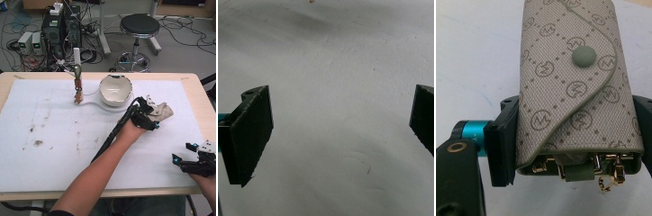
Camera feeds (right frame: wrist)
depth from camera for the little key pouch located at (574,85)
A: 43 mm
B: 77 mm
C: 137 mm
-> B
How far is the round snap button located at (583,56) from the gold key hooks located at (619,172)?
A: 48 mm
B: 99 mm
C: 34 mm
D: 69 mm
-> A
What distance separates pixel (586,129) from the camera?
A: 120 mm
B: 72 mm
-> B
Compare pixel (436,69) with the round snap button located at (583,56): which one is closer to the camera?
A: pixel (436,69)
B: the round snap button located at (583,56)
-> B
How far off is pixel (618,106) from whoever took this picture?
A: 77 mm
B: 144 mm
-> A
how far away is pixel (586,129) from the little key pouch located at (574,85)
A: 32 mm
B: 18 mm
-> B
